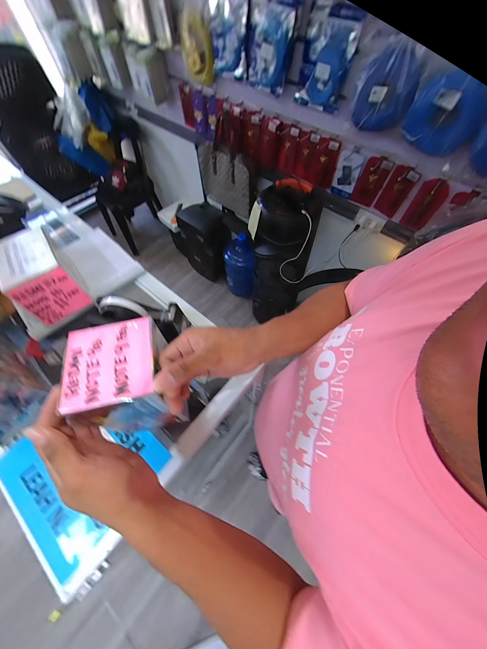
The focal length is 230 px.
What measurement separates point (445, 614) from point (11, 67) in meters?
2.280

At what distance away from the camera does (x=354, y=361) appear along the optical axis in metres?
0.240

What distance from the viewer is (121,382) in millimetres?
248

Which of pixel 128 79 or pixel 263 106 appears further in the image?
pixel 128 79

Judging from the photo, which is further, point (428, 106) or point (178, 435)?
point (428, 106)

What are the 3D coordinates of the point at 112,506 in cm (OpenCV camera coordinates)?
(-11.9, 16.5, 21.3)

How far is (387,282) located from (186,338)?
24.9cm

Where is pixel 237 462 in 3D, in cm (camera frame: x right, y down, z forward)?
(-3.1, 72.4, 123.5)

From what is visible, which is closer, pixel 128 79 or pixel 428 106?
pixel 428 106

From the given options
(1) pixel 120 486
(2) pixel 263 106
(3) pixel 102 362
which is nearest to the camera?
(1) pixel 120 486

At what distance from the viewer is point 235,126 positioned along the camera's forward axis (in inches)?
36.92

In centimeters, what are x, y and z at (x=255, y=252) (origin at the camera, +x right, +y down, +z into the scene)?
(5.7, -34.8, 112.7)

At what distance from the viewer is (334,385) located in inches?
9.72

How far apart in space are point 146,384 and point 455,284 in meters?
0.299

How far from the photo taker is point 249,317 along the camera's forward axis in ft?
5.567

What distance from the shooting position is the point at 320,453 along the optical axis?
0.741 feet

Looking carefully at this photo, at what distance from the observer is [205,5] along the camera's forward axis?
2.251ft

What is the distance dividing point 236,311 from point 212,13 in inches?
52.15

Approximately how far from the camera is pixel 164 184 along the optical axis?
1.677 meters

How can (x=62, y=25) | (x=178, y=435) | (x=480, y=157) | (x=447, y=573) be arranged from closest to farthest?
1. (x=447, y=573)
2. (x=178, y=435)
3. (x=480, y=157)
4. (x=62, y=25)

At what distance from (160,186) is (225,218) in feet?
2.094

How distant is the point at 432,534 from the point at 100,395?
0.935 ft

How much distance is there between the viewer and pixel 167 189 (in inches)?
67.18
